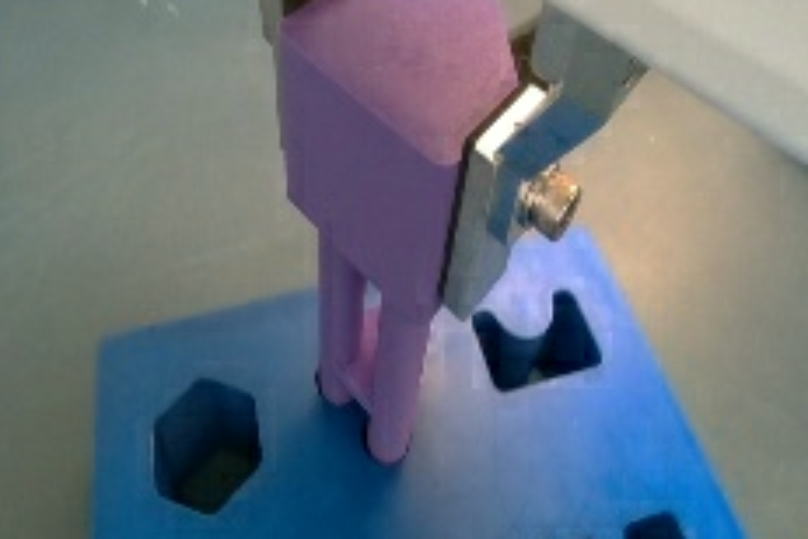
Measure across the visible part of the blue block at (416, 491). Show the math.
True size ≈ 23.0 cm
Opposite edges: (96, 491), (718, 491)
Size in the image = 718 - 96 = 622 px
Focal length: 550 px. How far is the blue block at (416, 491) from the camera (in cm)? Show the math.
Depth = focal length × true size / size in the image = 550 × 23.0 / 622 = 20.3 cm
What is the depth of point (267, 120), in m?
0.36
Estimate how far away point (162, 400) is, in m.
0.21
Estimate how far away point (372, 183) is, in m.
0.14
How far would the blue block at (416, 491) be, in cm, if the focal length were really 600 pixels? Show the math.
Depth = focal length × true size / size in the image = 600 × 23.0 / 622 = 22.2 cm
